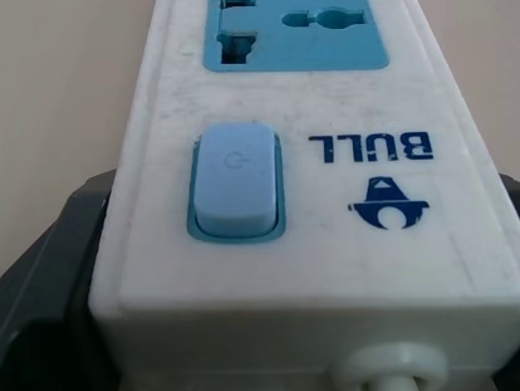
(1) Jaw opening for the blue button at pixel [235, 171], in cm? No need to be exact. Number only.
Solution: 1
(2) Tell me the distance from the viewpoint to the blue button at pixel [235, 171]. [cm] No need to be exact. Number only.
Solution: 6
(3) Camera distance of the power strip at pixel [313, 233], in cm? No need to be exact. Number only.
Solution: 6
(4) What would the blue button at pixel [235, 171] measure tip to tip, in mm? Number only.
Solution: 16
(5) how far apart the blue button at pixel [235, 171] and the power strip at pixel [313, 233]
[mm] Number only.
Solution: 13
